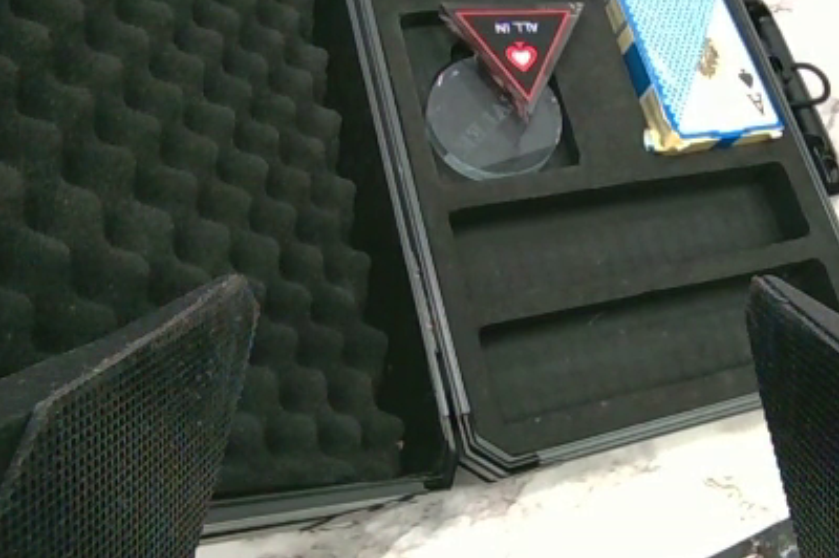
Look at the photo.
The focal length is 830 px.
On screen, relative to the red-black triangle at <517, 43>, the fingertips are lower.
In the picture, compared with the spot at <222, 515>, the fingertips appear higher.
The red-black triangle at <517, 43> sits 10.1 inches from the gripper's fingertips.
